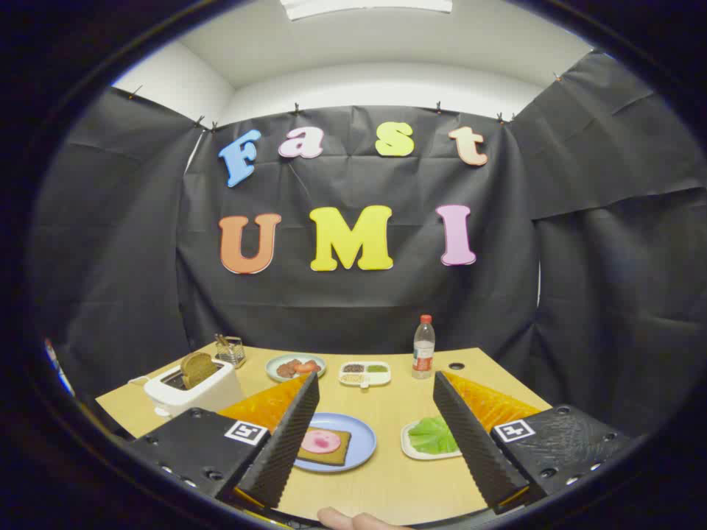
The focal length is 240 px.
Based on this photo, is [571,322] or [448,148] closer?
[571,322]

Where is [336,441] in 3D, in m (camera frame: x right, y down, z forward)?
(-0.049, 0.382, 0.326)

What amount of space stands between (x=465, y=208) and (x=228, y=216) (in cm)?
114.8

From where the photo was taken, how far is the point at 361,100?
1049 millimetres

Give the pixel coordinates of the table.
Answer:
(387, 481)

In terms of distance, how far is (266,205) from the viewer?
1057 mm

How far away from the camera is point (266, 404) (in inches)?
3.74

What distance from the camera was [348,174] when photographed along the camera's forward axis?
3.409 feet

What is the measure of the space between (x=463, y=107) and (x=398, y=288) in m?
1.30

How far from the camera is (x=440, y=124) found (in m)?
1.01

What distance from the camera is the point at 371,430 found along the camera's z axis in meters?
0.36

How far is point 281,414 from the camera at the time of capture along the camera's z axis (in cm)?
8.8

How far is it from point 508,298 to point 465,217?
486 mm

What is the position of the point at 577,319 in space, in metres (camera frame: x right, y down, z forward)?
(0.882, 0.247, 0.600)

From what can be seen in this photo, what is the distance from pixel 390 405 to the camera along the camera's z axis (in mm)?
503

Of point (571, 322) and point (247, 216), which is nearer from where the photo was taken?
point (571, 322)

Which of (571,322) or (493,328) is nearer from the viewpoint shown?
(571,322)

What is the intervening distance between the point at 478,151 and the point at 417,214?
56.2cm
